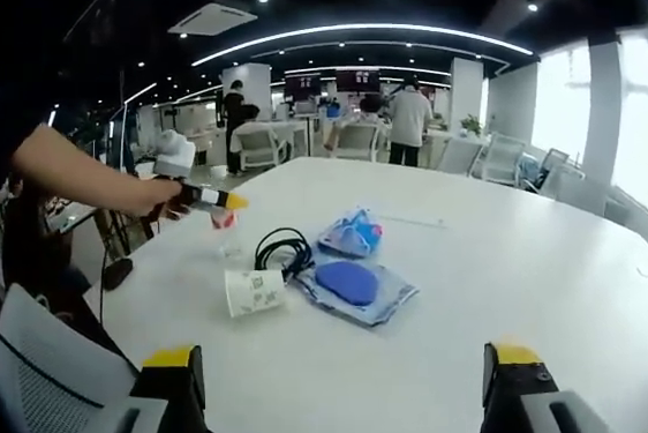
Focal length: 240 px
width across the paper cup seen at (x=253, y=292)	59mm
